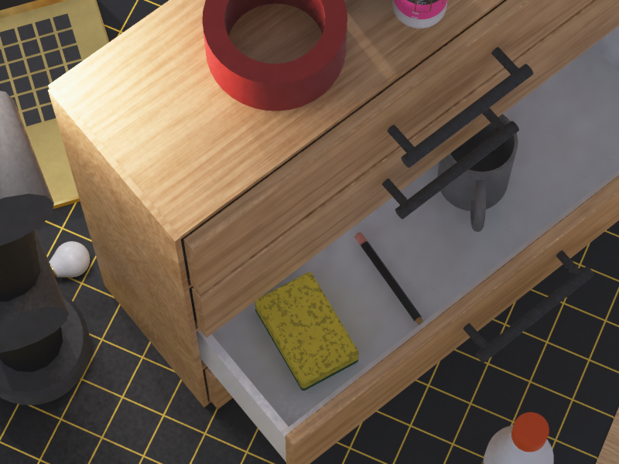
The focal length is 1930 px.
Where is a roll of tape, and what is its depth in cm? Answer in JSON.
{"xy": [275, 78], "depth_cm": 143.9}
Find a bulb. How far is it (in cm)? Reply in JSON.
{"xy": [70, 260], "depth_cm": 188.0}
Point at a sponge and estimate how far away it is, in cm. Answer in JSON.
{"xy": [306, 331], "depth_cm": 173.9}
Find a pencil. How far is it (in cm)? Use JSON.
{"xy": [388, 278], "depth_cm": 177.5}
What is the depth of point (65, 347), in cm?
184.7
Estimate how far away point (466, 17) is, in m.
1.512
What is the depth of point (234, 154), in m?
1.470
